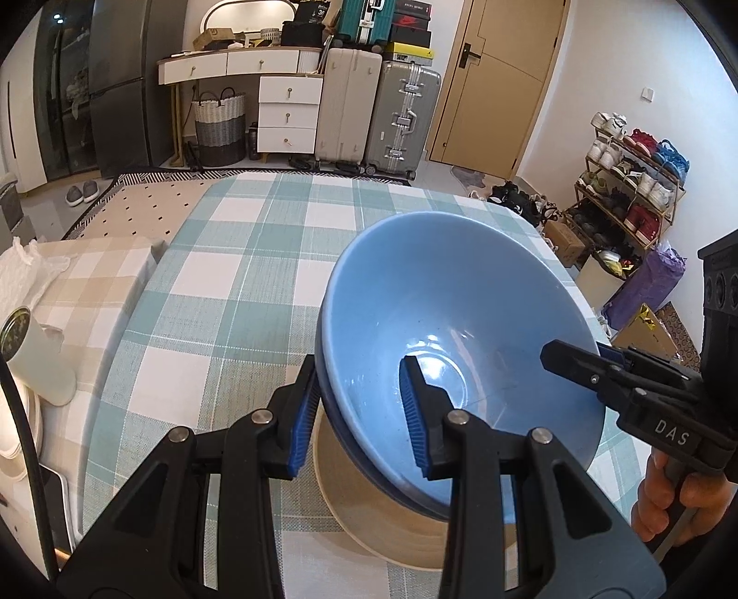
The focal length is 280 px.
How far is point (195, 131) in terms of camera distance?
5.962 ft

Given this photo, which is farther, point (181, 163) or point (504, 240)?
point (181, 163)

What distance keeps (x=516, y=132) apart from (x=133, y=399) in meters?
3.540

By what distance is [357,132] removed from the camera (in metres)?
1.913

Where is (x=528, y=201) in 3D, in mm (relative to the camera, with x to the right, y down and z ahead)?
(1463, -761, 2098)

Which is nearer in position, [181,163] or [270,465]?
[270,465]

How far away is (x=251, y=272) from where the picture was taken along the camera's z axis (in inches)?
15.20

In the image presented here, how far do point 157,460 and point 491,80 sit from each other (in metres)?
3.203

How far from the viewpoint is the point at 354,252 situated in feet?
0.499

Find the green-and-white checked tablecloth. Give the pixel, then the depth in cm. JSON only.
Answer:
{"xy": [230, 285], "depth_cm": 36.5}

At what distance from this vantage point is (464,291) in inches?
8.46

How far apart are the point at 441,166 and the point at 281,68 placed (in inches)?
72.12

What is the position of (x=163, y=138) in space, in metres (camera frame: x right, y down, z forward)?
(-1.584, -1.201, 1.619)

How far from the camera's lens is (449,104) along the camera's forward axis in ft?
7.353

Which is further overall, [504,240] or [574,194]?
[574,194]

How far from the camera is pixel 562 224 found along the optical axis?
6.064 feet

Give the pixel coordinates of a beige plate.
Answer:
[392, 525]

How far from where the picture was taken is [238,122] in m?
1.753

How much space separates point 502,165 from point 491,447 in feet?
11.437
